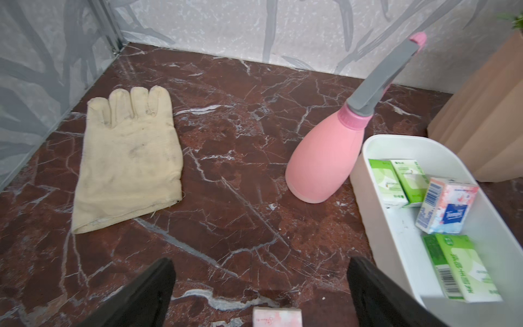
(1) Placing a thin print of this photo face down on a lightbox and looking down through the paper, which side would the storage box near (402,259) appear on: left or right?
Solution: Left.
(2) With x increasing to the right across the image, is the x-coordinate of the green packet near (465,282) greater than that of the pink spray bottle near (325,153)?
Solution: Yes.
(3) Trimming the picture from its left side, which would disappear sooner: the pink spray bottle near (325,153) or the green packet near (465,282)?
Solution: The pink spray bottle.
